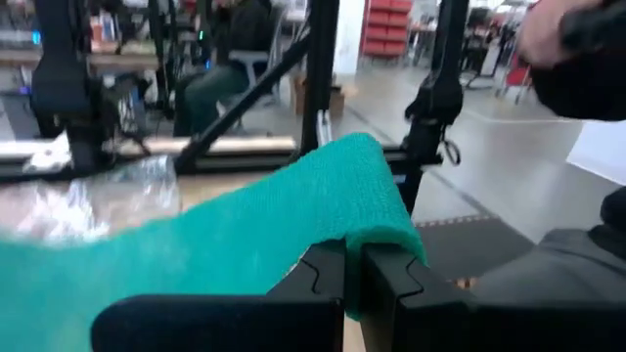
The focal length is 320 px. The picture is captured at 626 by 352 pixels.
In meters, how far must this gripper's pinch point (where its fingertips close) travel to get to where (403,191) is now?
0.58

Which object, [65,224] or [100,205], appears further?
[100,205]

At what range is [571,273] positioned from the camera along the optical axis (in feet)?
1.45

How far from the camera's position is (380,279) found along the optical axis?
0.224 ft

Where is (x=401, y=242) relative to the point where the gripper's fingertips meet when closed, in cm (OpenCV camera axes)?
(1.3, -0.2, -2.6)

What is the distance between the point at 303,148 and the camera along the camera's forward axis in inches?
22.52

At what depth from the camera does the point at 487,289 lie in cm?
45.8

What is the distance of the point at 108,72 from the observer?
5.502 ft

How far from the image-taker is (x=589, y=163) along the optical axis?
9.202ft

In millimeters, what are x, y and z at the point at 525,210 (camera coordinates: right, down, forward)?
(1395, 213, 2080)

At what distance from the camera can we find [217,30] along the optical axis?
206.7 centimetres

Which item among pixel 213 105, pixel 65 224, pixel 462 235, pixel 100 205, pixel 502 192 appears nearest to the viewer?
pixel 65 224

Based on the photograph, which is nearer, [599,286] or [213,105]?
[599,286]

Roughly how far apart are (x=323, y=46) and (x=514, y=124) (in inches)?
167.25

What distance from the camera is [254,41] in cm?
207.3

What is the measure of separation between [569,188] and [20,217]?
3.14 m

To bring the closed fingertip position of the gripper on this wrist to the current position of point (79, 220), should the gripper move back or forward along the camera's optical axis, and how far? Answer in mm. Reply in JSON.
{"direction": "forward", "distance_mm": 275}

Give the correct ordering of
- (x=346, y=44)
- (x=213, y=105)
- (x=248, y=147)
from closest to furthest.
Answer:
(x=248, y=147) → (x=213, y=105) → (x=346, y=44)

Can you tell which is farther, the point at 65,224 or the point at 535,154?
the point at 535,154

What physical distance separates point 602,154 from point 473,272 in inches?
86.50

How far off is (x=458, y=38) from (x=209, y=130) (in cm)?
47.6

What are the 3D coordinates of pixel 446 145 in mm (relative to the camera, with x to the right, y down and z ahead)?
(281, -71, 676)

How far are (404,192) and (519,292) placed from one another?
0.915 feet

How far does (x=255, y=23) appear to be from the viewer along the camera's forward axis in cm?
203.5

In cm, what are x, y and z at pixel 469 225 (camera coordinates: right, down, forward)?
(89.2, 27.1, 182.8)

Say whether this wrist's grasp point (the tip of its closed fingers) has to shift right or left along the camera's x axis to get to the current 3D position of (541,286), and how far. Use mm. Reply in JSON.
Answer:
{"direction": "right", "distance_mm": 300}

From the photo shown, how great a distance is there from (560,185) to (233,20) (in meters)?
2.74
